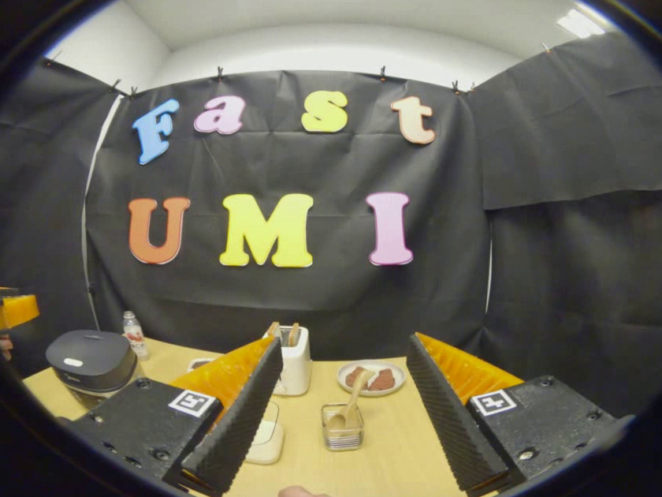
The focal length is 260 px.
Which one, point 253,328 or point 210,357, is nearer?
point 210,357

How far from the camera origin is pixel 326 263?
94.2cm

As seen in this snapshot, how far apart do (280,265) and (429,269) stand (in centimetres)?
58.7

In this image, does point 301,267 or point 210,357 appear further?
point 301,267

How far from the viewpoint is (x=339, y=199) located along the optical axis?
38.53 inches

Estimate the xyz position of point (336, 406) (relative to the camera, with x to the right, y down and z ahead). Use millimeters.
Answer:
(7, 398, 457)

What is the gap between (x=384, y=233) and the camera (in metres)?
0.949

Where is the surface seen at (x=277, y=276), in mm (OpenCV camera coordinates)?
(-203, 120, 929)

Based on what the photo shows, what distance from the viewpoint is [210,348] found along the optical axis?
0.868 metres

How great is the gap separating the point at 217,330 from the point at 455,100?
1.714 meters

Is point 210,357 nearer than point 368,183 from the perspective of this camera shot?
Yes

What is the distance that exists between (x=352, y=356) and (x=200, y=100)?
4.839ft

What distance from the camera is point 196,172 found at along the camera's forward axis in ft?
2.975

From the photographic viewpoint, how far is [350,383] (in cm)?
62.7

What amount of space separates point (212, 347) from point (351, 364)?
0.563 m

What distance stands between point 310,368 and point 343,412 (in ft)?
0.922

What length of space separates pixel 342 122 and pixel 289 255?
0.709 m

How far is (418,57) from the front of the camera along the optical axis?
1.102 metres

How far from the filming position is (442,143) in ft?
3.258

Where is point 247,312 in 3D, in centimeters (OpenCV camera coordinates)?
(-31.8, 27.6, 90.0)

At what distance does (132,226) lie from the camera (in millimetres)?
842
